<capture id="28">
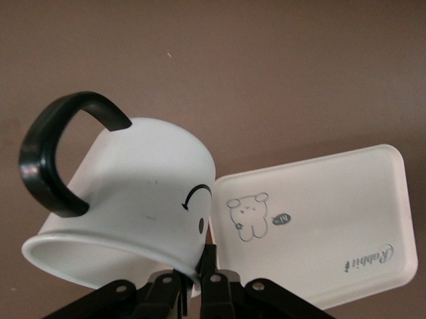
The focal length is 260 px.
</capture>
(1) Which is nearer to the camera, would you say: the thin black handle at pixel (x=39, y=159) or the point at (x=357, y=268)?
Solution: the thin black handle at pixel (x=39, y=159)
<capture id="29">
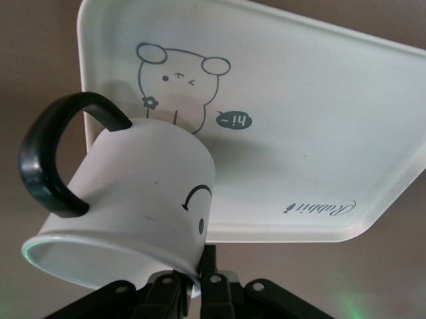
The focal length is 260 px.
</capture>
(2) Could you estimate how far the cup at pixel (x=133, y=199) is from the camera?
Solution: 12.0 centimeters
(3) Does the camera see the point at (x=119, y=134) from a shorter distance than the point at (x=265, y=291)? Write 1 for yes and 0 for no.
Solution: 0
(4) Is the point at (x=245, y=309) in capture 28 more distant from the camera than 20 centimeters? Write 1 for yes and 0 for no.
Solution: 0
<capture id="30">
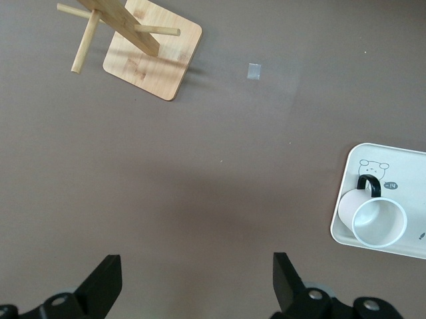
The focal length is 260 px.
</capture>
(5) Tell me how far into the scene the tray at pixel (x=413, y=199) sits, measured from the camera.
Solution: 52.7 centimeters
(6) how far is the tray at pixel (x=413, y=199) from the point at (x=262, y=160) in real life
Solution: 32.0 centimeters
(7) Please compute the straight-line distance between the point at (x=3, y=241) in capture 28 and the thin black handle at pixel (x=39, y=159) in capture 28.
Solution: 31.3 centimeters
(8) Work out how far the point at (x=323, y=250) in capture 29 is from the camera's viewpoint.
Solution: 34.5 centimeters
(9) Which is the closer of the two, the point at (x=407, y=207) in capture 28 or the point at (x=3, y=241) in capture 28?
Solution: the point at (x=3, y=241) in capture 28
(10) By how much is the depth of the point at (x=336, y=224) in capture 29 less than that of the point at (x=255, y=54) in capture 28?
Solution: 4.8 centimeters
